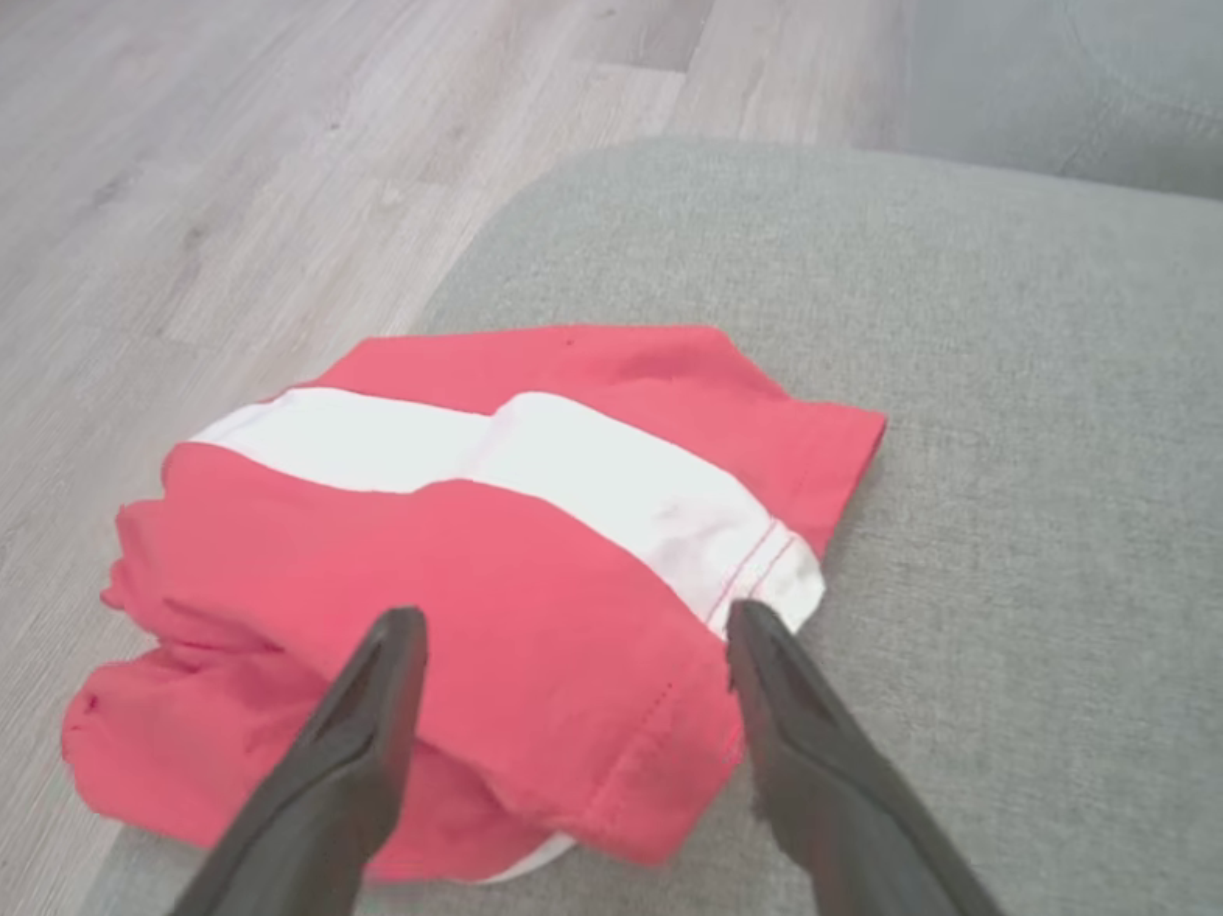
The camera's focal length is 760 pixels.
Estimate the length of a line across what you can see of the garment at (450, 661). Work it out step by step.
Physical span: about 15.3 cm
Edges: (393, 881), (538, 329)
Span in the image = sqrt((538 - 393)^2 + (881 - 329)^2) = 571 px
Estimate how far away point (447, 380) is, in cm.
22.4
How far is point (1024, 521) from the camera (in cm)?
19.7
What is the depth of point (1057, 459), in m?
0.206
